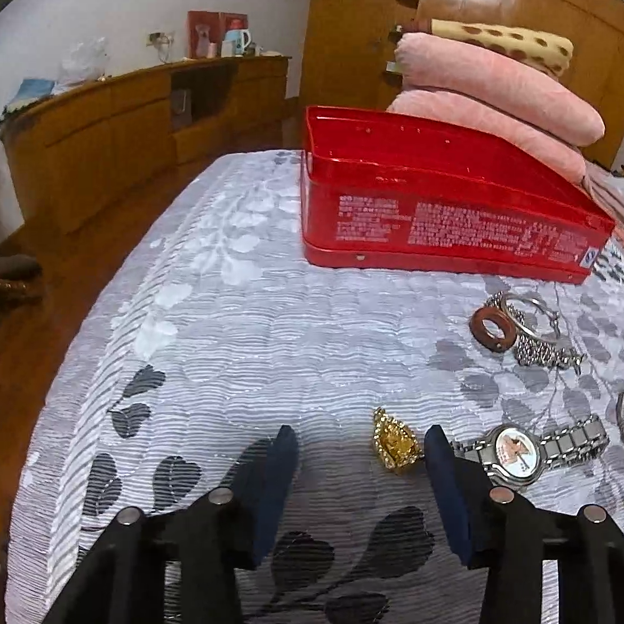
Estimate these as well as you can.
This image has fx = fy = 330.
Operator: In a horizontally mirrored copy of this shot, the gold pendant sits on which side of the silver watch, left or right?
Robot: Right
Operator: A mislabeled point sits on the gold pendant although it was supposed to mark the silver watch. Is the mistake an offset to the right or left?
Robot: Left
